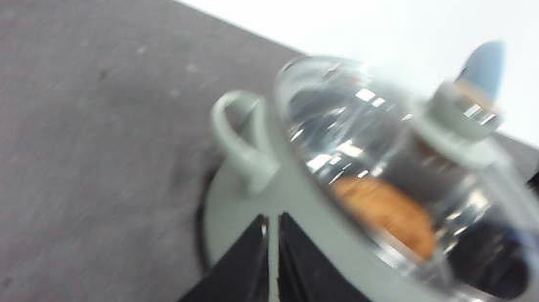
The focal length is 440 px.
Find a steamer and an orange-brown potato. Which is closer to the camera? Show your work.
Steamer: pixel (246, 180), depth: about 28.1 cm
Orange-brown potato: pixel (387, 213), depth: about 32.4 cm
Depths: 28.1 < 32.4
Answer: steamer
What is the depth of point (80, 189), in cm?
34.0
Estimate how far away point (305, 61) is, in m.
0.36
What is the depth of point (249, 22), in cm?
76.6
